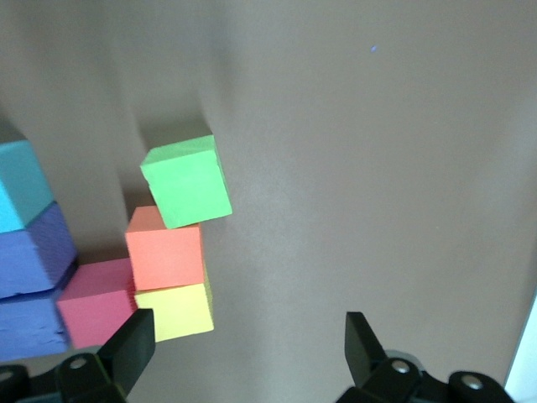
(1) Lateral offset direction of the light blue block at (25,189) relative to the TCP: left or right? Use a full sentence.
Solution: Compared with the jaws, the light blue block at (25,189) is off to the left.
(2) Is the TCP nearer the yellow block at (181,308) or the purple block at (38,252)? Use a full sentence.
Solution: Among the yellow block at (181,308) and the purple block at (38,252), the end effector's fingertips are closer to the yellow block.
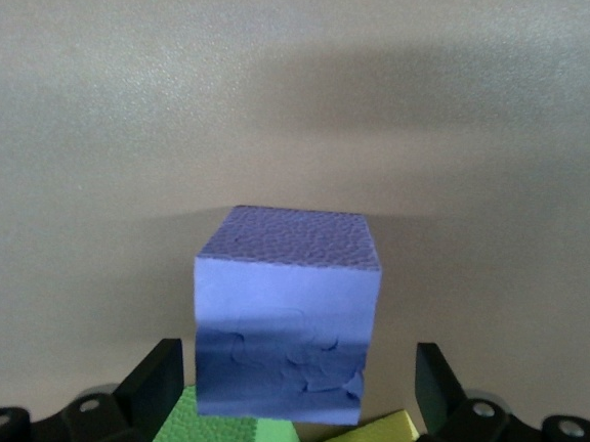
(3) Lateral offset direction of the green block at (188,433) relative to the TCP: left or right? Use a full sentence.
Solution: Compared with the jaws, the green block at (188,433) is off to the left.
